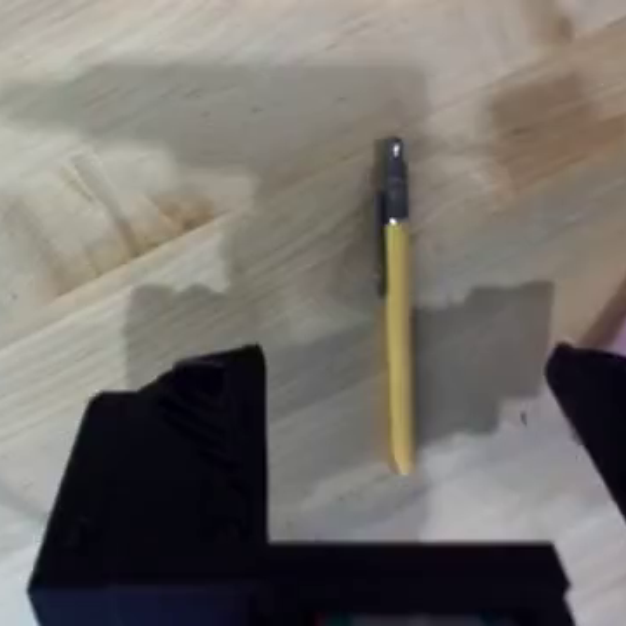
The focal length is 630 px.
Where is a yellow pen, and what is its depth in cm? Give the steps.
Pixel: (395, 258)
Opposite edges: (390, 140), (403, 473)
Size in pixels = sqrt((403 - 390)^2 + (473 - 140)^2) = 333 px
True size: about 14.5 cm
Distance = focal length * true size / size in pixels = 630 * 14.5 / 333 = 27.4 cm
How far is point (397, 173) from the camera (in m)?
0.26
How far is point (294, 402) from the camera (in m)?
0.28
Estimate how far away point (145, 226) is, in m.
0.26
